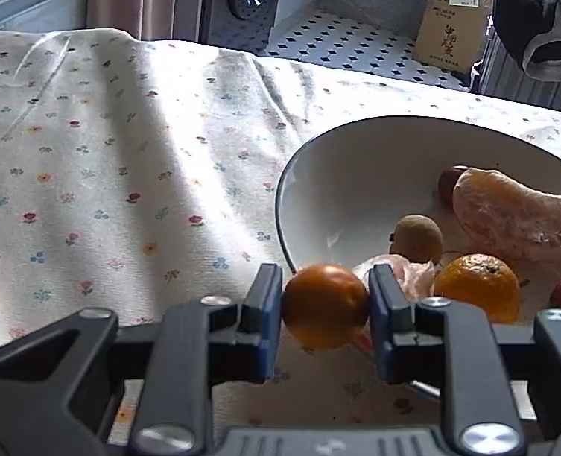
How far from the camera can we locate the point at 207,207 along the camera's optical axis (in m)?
0.270

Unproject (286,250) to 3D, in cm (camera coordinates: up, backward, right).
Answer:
(-0.9, -21.3, 0.2)

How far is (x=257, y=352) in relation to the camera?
0.102m

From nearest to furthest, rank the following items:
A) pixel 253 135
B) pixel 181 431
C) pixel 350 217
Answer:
pixel 181 431
pixel 350 217
pixel 253 135

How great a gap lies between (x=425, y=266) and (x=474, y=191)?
6.7cm

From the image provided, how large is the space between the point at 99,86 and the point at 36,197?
0.126 meters

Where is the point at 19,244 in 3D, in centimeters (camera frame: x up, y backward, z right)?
(-1.1, -24.2, -12.3)

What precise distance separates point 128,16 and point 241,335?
3.782ft

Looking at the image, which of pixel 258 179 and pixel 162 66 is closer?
pixel 258 179

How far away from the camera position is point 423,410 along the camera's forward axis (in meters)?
0.210

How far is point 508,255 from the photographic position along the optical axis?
269 millimetres

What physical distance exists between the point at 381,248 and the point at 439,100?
8.10 inches

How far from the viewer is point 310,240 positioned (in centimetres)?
23.8

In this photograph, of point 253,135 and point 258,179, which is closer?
point 258,179

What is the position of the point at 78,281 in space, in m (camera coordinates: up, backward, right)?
(-0.025, -0.232, -0.089)

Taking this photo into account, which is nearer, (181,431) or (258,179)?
(181,431)

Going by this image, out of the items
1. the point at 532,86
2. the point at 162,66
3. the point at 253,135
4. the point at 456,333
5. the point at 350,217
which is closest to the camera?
the point at 456,333

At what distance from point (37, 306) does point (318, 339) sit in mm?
141

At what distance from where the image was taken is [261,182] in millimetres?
306

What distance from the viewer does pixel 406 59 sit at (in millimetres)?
2342

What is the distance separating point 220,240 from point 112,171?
0.276 feet

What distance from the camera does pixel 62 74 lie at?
14.42 inches

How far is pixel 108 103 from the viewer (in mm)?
347
